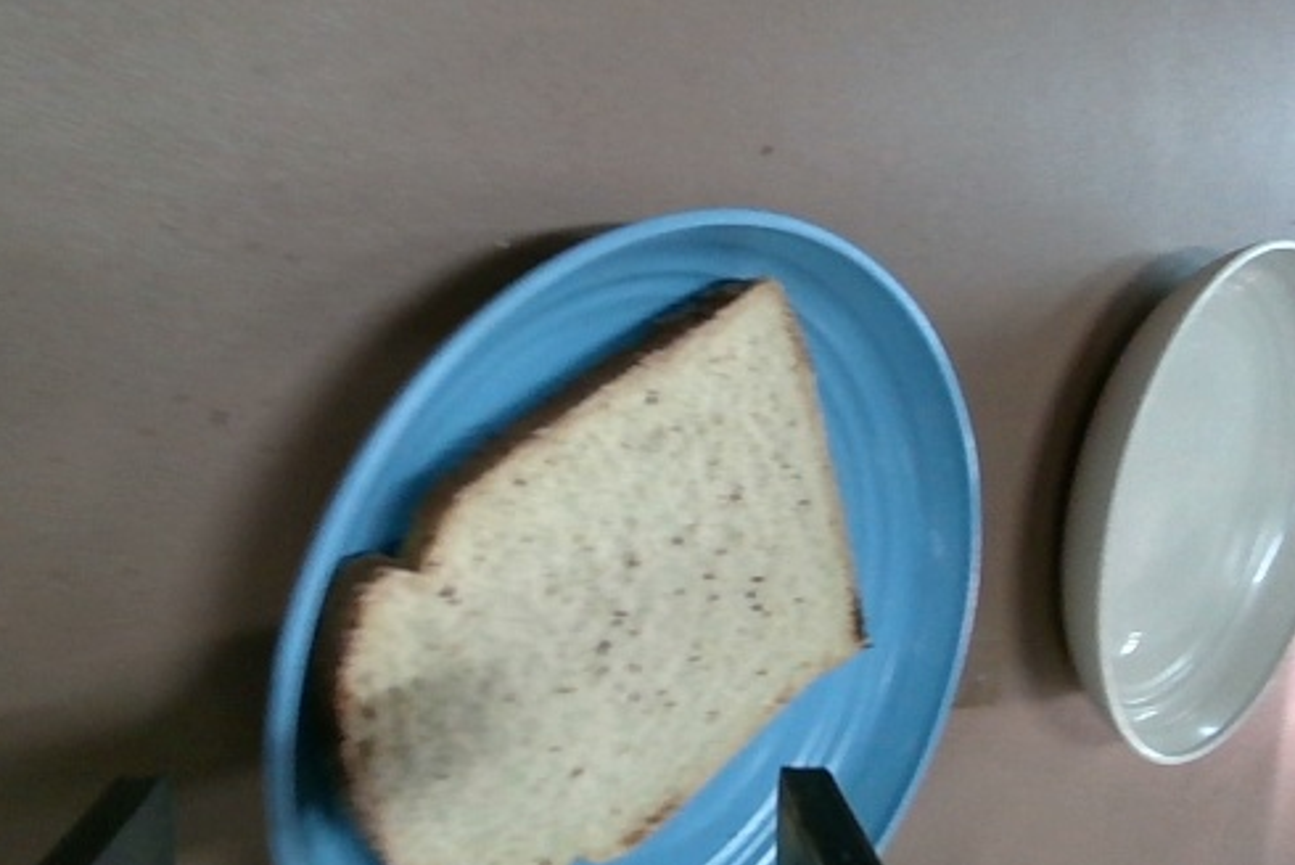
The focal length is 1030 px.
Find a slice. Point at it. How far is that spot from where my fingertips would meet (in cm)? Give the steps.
Where the fingertips would meet: at (480, 795), depth ≈ 16.4 cm
Slice: at (627, 588), depth ≈ 21.9 cm
Ahead = object depth − fingertip depth = 21.9 − 16.4 = 5.5 cm
Right of the fingertips ≈ 2.8 cm
Down from the fingertips ≈ -2.4 cm
Distance = √(ahead² + right² + down²) = √(5.5² + 2.8² + (-2.4)²) = 6.6 cm
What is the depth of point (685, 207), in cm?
23.8
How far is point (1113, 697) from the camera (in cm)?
34.3
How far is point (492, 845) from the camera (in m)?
0.213
